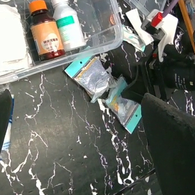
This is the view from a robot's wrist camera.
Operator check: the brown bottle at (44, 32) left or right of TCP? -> Left.
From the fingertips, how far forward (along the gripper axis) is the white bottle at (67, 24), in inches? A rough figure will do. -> About 9 in.
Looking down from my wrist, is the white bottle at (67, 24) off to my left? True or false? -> True.
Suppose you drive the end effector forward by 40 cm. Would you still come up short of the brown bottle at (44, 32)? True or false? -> False.
